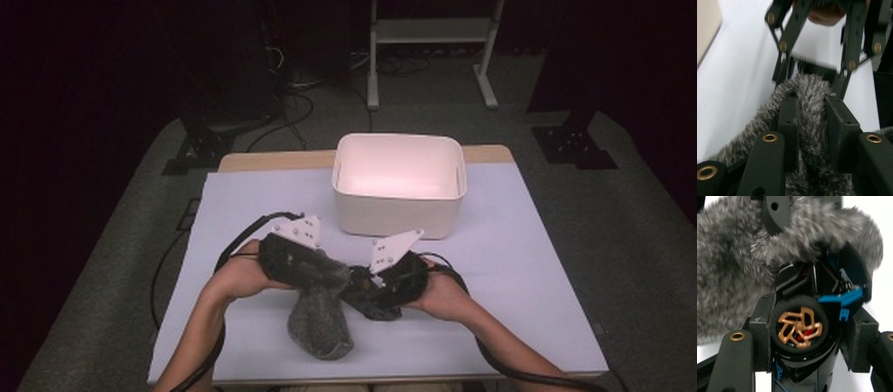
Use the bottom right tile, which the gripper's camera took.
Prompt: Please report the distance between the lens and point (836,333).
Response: approx. 3.1 inches

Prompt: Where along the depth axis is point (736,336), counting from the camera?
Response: approx. 2.6 inches

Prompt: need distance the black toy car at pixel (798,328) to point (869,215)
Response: approx. 13.1 inches

